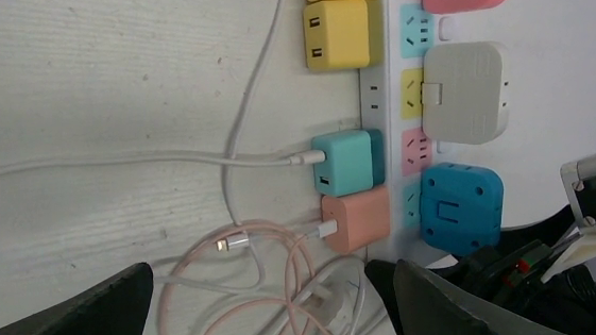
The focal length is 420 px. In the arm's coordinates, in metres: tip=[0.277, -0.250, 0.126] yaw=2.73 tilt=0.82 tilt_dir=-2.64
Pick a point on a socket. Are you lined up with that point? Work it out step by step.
Socket: pixel (415, 21)
Spot straight below the gripper: (172, 201)
Gap right in the image ≈ 0.160 m
Gap up in the image ≈ 0.110 m
Image right, in the arm's axes = (cos(yaw), sin(yaw)) = (cos(2.73), sin(2.73)) = (-0.916, 0.400)
Image up, in the arm's axes = (-sin(yaw), cos(yaw)) = (-0.400, -0.916)
Move = gap right × image right + gap up × image up = 0.160 × (-0.916, 0.400) + 0.110 × (-0.400, -0.916) = (-0.191, -0.037) m
Target = tip + move = (0.277, -0.250) + (-0.191, -0.037) = (0.086, -0.287) m
Distance to move = √((-0.191)² + (-0.037)²) = 0.195 m
Lined up (within 0.02 m)? 0.195 ≥ 0.02, so no
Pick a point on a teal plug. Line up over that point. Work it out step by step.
Teal plug: pixel (345, 172)
Spot straight below the gripper: (172, 201)
Gap right in the image ≈ 0.106 m
Gap up in the image ≈ 0.011 m
Image right, in the arm's axes = (cos(yaw), sin(yaw)) = (cos(2.73), sin(2.73)) = (-0.916, 0.400)
Image up, in the arm's axes = (-sin(yaw), cos(yaw)) = (-0.400, -0.916)
Move = gap right × image right + gap up × image up = 0.106 × (-0.916, 0.400) + 0.011 × (-0.400, -0.916) = (-0.101, 0.032) m
Target = tip + move = (0.277, -0.250) + (-0.101, 0.032) = (0.176, -0.218) m
Distance to move = √((-0.101)² + 0.032²) = 0.106 m
Lined up to begin with (within 0.02 m)? 0.106 ≥ 0.02, so no
